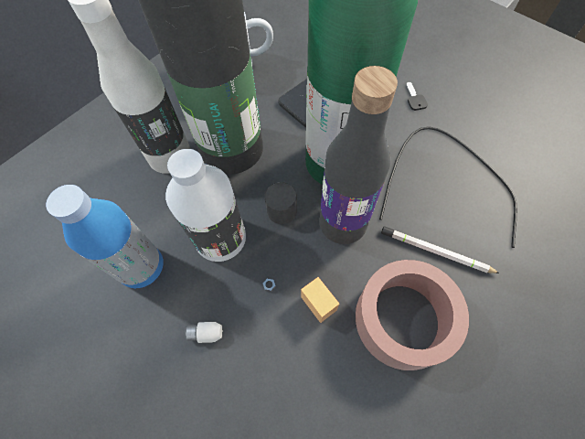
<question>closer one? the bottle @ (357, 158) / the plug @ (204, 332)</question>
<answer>the bottle</answer>
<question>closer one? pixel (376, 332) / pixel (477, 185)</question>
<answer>pixel (376, 332)</answer>
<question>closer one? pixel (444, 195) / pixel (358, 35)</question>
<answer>pixel (358, 35)</answer>
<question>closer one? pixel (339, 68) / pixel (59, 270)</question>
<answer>pixel (339, 68)</answer>
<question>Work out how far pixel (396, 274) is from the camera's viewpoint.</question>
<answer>roughly 15.7 inches</answer>
